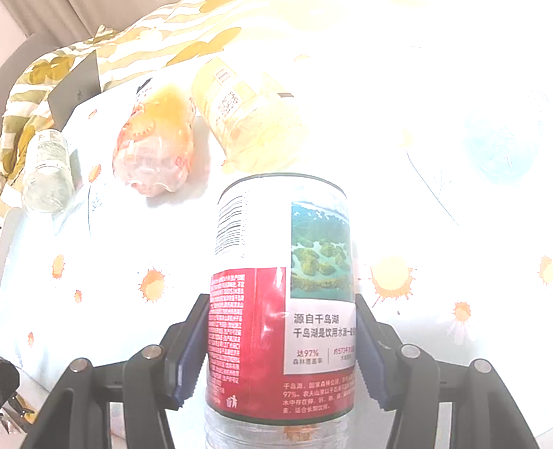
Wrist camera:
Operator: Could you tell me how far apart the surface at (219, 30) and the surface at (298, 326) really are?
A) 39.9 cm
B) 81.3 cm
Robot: B) 81.3 cm
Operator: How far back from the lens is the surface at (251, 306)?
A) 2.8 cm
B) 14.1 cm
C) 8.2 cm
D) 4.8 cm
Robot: C) 8.2 cm
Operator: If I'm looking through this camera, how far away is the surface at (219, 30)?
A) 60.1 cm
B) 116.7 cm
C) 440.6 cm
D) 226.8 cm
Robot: A) 60.1 cm
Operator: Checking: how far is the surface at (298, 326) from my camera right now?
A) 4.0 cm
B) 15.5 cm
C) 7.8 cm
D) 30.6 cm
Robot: C) 7.8 cm
